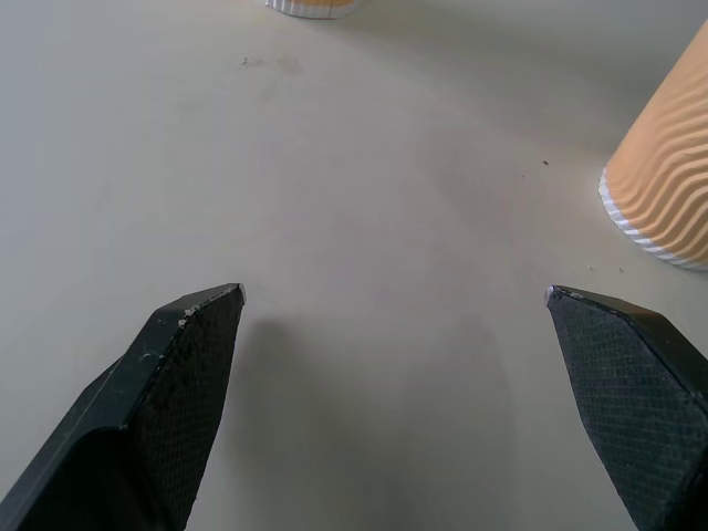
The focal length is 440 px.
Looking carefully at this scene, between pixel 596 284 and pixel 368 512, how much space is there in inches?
3.97

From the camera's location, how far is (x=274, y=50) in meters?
0.17

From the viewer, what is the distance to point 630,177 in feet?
0.48

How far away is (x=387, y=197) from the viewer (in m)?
0.14

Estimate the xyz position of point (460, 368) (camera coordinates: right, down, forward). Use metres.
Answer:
(0.027, 0.026, 0.111)

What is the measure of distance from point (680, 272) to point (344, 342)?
120mm

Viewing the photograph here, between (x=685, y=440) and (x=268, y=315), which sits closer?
(x=685, y=440)

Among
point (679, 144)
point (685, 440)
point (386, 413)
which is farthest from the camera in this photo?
point (679, 144)

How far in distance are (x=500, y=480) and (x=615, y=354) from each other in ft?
0.14

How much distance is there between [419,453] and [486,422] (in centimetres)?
1.8

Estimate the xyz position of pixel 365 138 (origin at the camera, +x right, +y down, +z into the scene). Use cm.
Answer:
(0.4, -4.6, 15.5)

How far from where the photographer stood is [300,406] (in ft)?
0.33

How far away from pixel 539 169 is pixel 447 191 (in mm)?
41

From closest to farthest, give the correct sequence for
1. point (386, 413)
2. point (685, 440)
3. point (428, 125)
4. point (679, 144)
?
point (685, 440) → point (386, 413) → point (679, 144) → point (428, 125)

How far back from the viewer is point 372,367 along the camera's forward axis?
0.11 meters

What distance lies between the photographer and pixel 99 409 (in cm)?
5.8

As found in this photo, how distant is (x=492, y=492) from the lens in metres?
0.10

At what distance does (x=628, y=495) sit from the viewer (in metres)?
0.07

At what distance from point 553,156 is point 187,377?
0.15 m

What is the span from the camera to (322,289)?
0.12 meters

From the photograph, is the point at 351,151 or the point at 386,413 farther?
the point at 351,151

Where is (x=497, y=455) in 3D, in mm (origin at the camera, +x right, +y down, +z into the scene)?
(33, 43, 100)

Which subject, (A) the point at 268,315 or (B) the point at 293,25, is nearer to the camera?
(A) the point at 268,315
